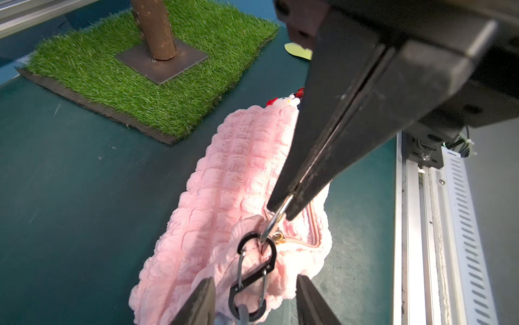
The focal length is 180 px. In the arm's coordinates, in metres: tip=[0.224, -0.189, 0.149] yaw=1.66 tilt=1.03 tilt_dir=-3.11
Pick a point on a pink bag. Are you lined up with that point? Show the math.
Pink bag: pixel (220, 210)
Where the gripper would land if lowered vertically: (256, 276)
Error right in the picture ≈ -0.028 m
Error up in the picture ≈ 0.054 m
Picture right, in the arm's axes = (cos(yaw), sin(yaw)) = (cos(1.66), sin(1.66)) = (-0.089, 0.996)
Picture up, in the arm's axes = (-sin(yaw), cos(yaw)) = (-0.996, -0.089)
Move = error right × picture right + error up × picture up = -0.028 × (-0.089, 0.996) + 0.054 × (-0.996, -0.089) = (-0.051, -0.033) m
New position = tip + move = (0.224, -0.189) + (-0.051, -0.033) = (0.173, -0.222) m
Distance to move = √((-0.051)² + (-0.033)²) = 0.061 m
Lined up (within 0.02 m)? 0.061 ≥ 0.02, so no
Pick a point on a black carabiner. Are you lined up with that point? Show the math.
Black carabiner: pixel (260, 272)
Where the gripper would land if lowered vertically: (256, 276)
Error right in the picture ≈ 0.002 m
Error up in the picture ≈ 0.002 m
Picture right, in the arm's axes = (cos(yaw), sin(yaw)) = (cos(1.66), sin(1.66)) = (-0.089, 0.996)
Picture up, in the arm's axes = (-sin(yaw), cos(yaw)) = (-0.996, -0.089)
Move = error right × picture right + error up × picture up = 0.002 × (-0.089, 0.996) + 0.002 × (-0.996, -0.089) = (-0.002, 0.002) m
New position = tip + move = (0.224, -0.189) + (-0.002, 0.002) = (0.222, -0.187) m
Distance to move = √((-0.002)² + 0.002²) = 0.003 m
Lined up (within 0.02 m)? 0.003 < 0.02, so yes
